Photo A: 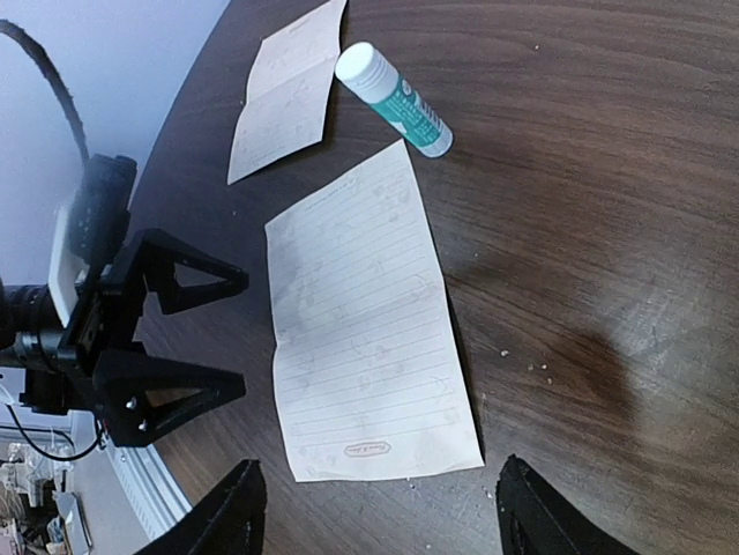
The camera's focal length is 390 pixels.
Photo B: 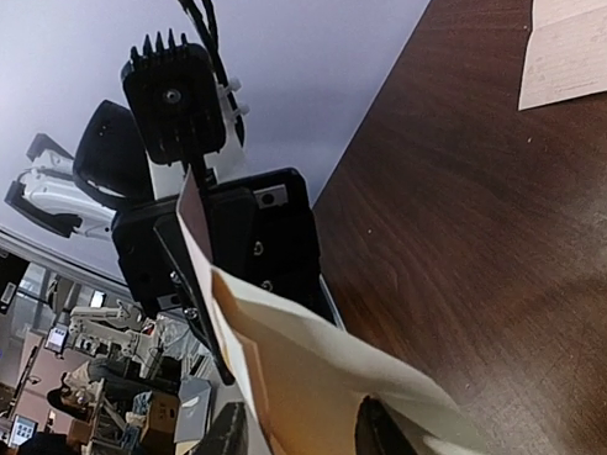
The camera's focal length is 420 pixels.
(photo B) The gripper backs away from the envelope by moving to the left.
